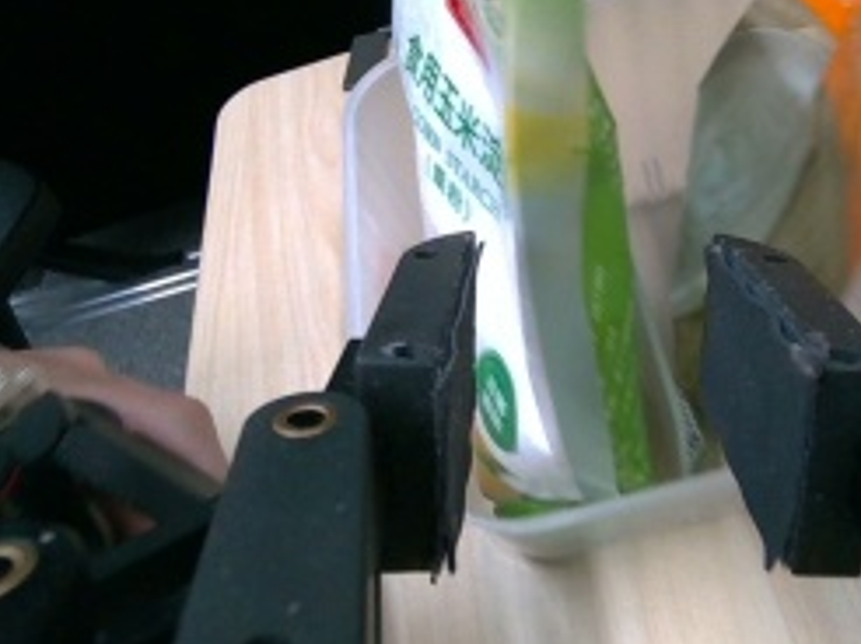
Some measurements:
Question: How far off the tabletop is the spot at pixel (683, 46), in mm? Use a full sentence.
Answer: The spot at pixel (683, 46) is 65 mm above the tabletop.

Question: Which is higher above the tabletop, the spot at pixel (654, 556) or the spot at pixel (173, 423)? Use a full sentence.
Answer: The one that's higher is the spot at pixel (173, 423).

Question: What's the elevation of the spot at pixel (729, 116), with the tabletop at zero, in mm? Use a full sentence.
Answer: Relative to the tabletop, the height of the spot at pixel (729, 116) is 69 mm.

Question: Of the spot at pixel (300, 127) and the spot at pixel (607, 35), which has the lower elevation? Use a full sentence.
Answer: Of the spot at pixel (300, 127) and the spot at pixel (607, 35), the spot at pixel (300, 127) is lower.

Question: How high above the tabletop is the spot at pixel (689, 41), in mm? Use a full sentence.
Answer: Relative to the tabletop, the height of the spot at pixel (689, 41) is 67 mm.

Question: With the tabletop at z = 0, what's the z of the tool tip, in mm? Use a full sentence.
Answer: The fingertips are 143 mm off the tabletop.

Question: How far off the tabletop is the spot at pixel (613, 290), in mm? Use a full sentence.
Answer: Measured up from the tabletop, the spot at pixel (613, 290) is at 79 mm.

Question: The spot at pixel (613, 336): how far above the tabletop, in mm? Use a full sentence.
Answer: Measured up from the tabletop, the spot at pixel (613, 336) is at 74 mm.

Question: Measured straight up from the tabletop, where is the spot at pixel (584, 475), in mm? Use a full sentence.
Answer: Relative to the tabletop, the height of the spot at pixel (584, 475) is 64 mm.

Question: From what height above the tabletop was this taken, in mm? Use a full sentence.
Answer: The lens's height over the tabletop is 234 mm.

